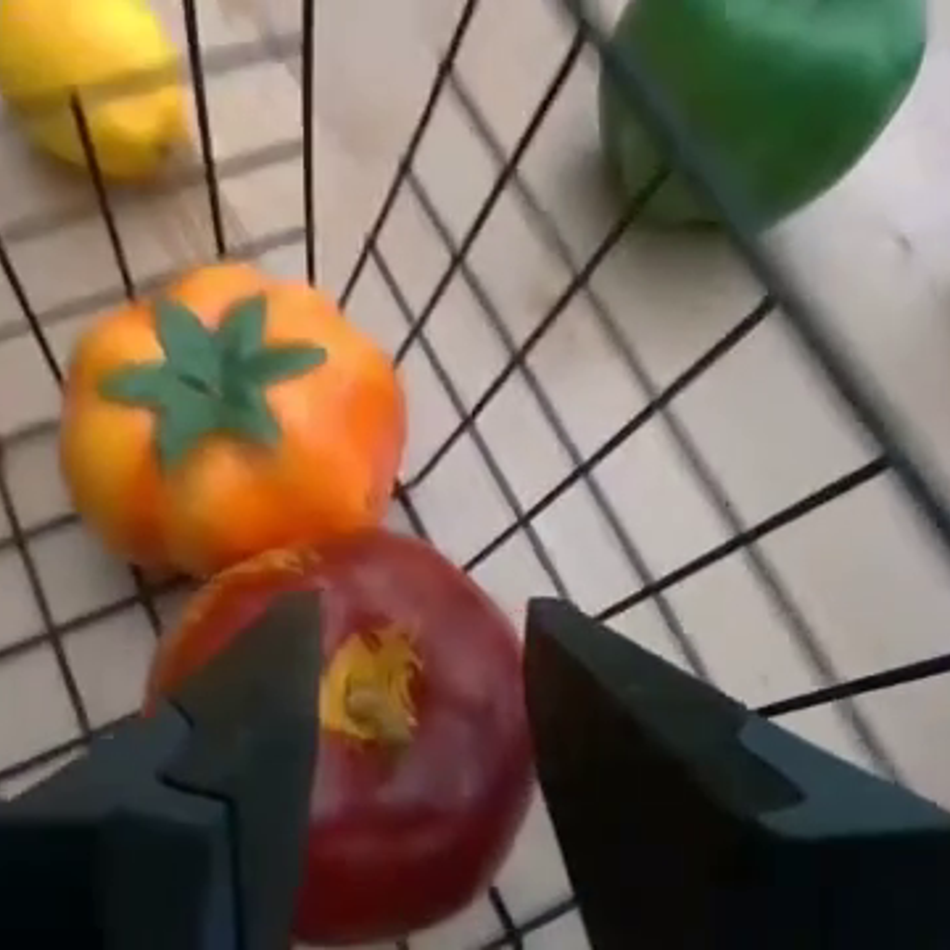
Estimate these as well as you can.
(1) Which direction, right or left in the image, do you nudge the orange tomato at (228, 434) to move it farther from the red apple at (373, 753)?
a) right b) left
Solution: b
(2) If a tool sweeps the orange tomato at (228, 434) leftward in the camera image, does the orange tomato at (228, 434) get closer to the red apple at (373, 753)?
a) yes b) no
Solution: b
